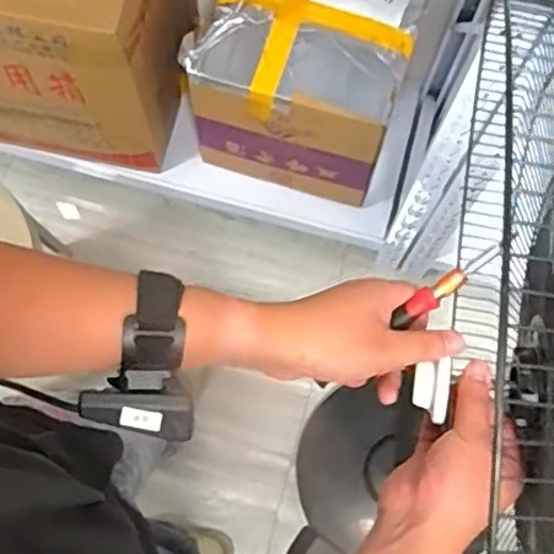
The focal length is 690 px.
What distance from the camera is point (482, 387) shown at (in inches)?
17.84

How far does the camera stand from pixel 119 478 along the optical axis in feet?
2.086

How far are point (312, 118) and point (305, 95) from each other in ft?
0.138

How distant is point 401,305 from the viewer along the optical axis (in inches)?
18.08

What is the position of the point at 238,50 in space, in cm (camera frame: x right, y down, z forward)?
(-6.5, -38.5, 117.9)

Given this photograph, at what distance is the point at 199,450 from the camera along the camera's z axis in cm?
138.9

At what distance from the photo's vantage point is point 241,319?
420 millimetres

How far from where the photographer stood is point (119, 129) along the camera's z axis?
4.150 ft

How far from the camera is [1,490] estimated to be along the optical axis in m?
0.351

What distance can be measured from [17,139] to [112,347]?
1101 mm

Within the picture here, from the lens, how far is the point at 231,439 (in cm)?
139.1

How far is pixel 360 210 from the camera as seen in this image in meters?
1.413

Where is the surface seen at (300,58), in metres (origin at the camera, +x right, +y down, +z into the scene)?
(0.038, -0.361, 1.141)

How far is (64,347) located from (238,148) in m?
0.984

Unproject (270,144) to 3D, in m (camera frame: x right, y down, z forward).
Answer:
(-0.012, -0.245, 1.278)
